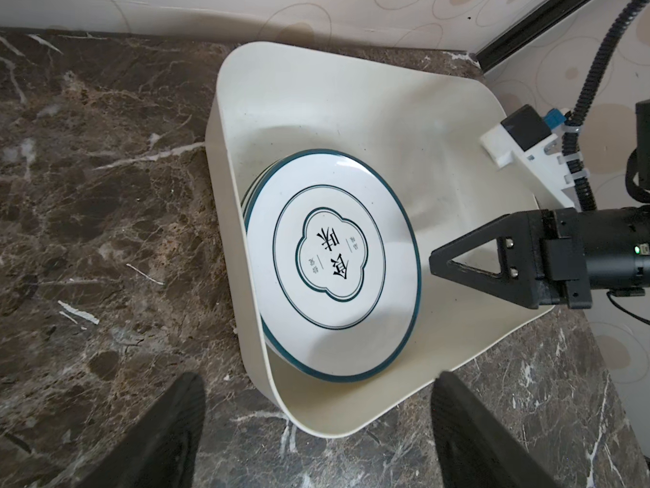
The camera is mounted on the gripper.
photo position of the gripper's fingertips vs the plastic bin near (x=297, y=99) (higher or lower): Lower.
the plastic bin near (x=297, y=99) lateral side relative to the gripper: Left.
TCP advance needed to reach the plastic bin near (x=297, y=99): 10.1 inches.
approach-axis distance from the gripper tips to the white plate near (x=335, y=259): 6.8 inches.
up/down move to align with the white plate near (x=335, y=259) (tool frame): Down 3.1 inches.
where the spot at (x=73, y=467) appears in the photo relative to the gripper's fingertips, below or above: Below.
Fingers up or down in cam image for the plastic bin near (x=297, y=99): Up.
